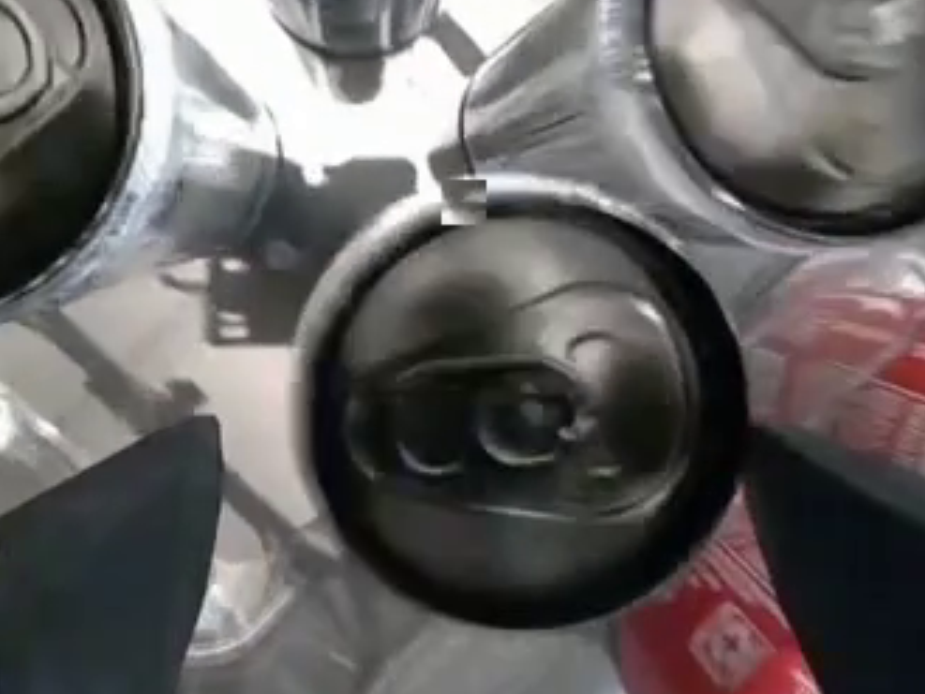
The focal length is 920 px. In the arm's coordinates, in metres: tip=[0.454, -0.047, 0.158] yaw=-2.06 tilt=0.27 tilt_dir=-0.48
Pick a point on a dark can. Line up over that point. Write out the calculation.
Dark can: at (524, 400)
Going straight down, the gripper lands at: (486, 442)
Error right in the picture ~ 0.003 m
Error up in the picture ~ 0.006 m
Picture right, in the arm's axes = (cos(yaw), sin(yaw)) = (cos(-2.06), sin(-2.06)) = (-0.470, -0.883)
Picture up, in the arm's axes = (-sin(yaw), cos(yaw)) = (0.883, -0.470)
Move = error right * picture right + error up * picture up = 0.003 * (-0.470, -0.883) + 0.006 * (0.883, -0.470) = (0.004, -0.005) m
Target = tip + move = (0.454, -0.047) + (0.004, -0.005) = (0.458, -0.052) m
Distance to move = sqrt(0.004**2 + (-0.005)**2) = 0.006 m
Lined up already (within 0.02 m)? 0.006 < 0.02, so yes
